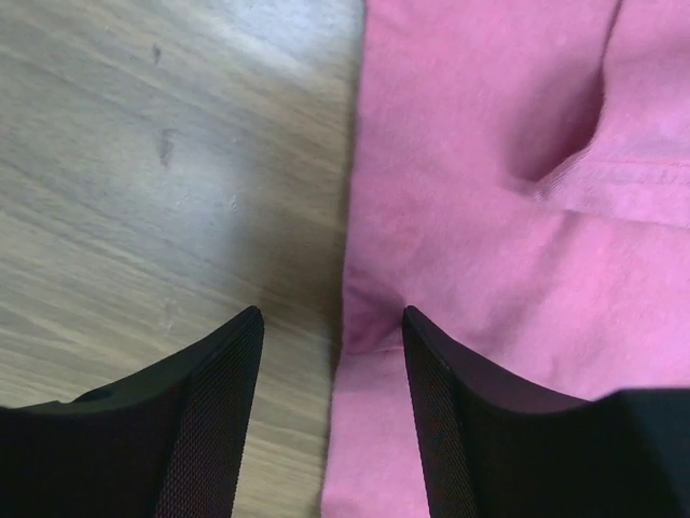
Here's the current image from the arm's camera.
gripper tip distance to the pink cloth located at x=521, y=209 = 7 centimetres.
